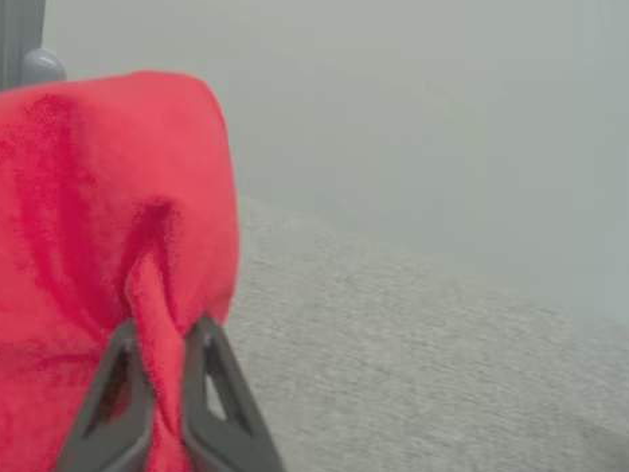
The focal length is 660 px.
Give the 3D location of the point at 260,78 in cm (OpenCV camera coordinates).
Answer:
(-4.6, -13.0, 56.5)

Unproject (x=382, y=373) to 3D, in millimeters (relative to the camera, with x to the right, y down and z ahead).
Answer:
(23, 49, 248)

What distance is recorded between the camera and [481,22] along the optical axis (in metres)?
0.533

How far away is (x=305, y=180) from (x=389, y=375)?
39.0cm

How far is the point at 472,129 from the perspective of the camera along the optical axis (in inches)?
23.11

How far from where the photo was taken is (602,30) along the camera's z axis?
0.535 meters

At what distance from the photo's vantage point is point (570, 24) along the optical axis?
534 millimetres

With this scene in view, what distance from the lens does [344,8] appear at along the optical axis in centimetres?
52.9

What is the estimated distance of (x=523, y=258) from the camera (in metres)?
0.664

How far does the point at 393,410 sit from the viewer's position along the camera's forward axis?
236 millimetres

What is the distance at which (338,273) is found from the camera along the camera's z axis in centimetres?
28.5

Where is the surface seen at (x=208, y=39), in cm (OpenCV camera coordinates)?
(-8.5, -15.9, 54.6)

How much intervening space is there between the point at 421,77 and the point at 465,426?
368 mm

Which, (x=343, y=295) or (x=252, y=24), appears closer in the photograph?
(x=343, y=295)

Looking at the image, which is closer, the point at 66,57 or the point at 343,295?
the point at 343,295

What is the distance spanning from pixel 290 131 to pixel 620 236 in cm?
29.2

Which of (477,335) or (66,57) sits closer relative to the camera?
(477,335)

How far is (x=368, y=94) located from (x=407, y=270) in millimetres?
294

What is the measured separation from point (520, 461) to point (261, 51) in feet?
1.304

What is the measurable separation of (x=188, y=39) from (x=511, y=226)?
0.323 m

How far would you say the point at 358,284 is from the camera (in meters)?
0.284
